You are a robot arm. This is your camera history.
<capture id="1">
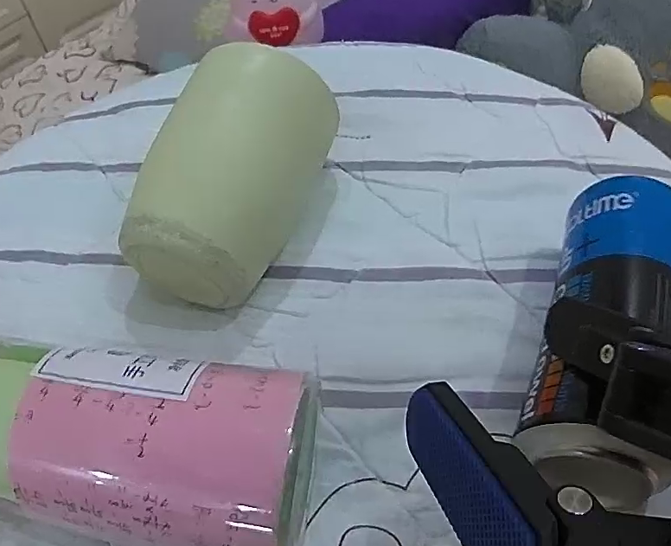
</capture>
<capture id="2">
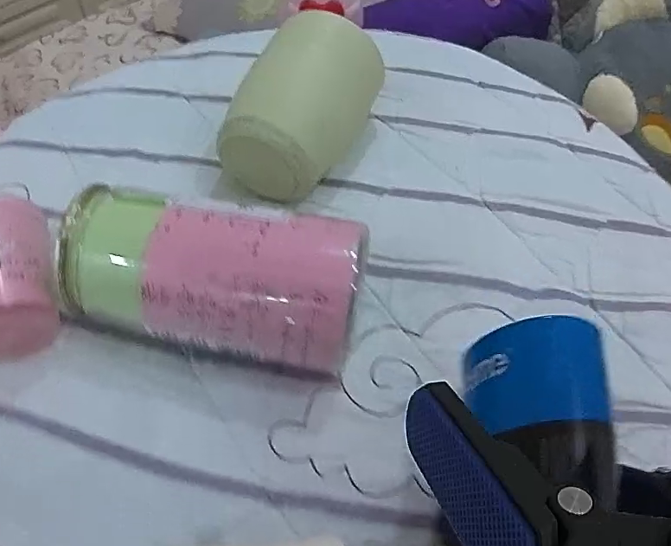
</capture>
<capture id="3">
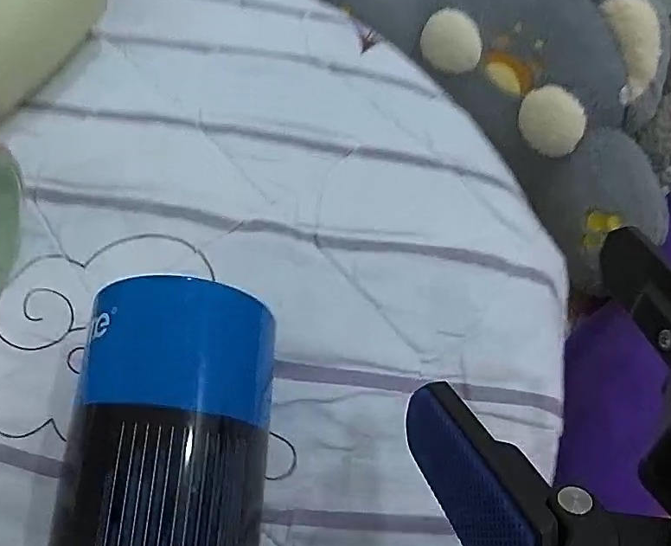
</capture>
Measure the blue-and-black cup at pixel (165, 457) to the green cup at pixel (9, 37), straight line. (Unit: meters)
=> ~0.220 metres
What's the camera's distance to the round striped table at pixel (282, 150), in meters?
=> ~0.274 metres
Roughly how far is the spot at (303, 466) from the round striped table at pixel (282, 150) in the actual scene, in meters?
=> ~0.159 metres
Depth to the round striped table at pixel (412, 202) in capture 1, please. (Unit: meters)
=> ~0.265 metres
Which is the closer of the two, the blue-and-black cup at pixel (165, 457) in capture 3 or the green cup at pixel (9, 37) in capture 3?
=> the blue-and-black cup
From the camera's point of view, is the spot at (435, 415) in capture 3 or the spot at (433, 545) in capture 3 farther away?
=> the spot at (433, 545) in capture 3
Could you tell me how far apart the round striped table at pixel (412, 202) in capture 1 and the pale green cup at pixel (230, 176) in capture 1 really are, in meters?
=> ~0.100 metres
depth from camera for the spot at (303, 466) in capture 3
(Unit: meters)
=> ~0.197 metres
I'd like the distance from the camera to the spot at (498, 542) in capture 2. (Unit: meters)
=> ~0.080 metres
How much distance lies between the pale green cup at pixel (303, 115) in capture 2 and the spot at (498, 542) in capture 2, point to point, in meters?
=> ~0.239 metres
